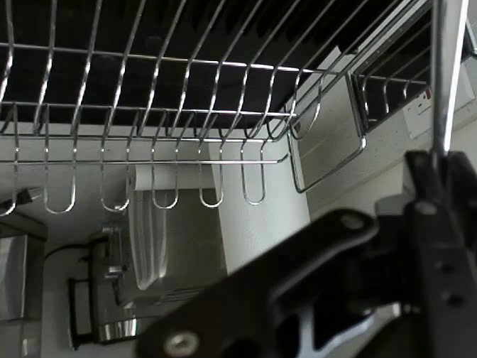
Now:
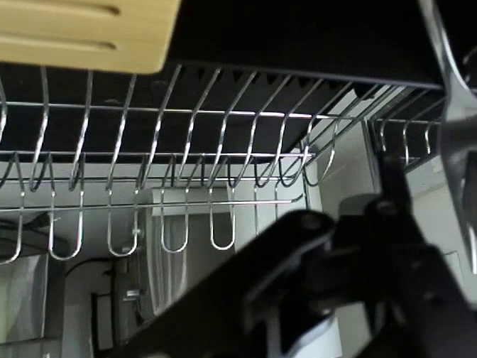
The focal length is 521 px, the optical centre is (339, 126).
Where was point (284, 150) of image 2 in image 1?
[273, 107]
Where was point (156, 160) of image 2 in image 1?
[150, 116]
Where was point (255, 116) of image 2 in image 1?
[247, 67]
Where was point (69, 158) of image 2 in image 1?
[69, 112]
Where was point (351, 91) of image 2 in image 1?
[335, 48]
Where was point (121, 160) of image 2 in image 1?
[117, 116]
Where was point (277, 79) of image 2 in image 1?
[267, 32]
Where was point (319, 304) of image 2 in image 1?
on the gripper
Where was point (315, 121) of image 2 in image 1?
[303, 76]
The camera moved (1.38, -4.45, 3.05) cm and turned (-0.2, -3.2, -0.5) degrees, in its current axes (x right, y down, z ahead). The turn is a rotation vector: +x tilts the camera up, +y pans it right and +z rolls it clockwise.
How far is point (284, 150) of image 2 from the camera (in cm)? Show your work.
Match in image 1: (273, 107)
Lens distortion: small
With the camera's turn undone = (273, 107) rotated by (0.2, 3.2, 0.5) degrees = (303, 105)
Disparity in y = 105 - 150 = -45 px
Pixels from centre = 105 - 126 = -21 px
Depth = (focal length · move down - pixels from centre · move ahead) / disparity = (521 · (-4.45) - (-21) · 3.05) / (-45) = (-2318.45 - (-64.05)) / (-45) = -2254.4 / (-45) = 50.1 cm
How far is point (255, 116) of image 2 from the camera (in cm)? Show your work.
Match in image 1: (247, 67)
Lens distortion: small
With the camera's turn undone = (247, 67) rotated by (0.2, 3.2, 0.5) degrees = (277, 65)
Disparity in y = 65 - 116 = -51 px
Pixels from centre = 65 - 126 = -61 px
Depth = (focal length · move down - pixels from centre · move ahead) / disparity = (521 · (-4.45) - (-61) · 3.05) / (-51) = (-2318.45 - (-186.05)) / (-51) = -2132.4 / (-51) = 41.8 cm
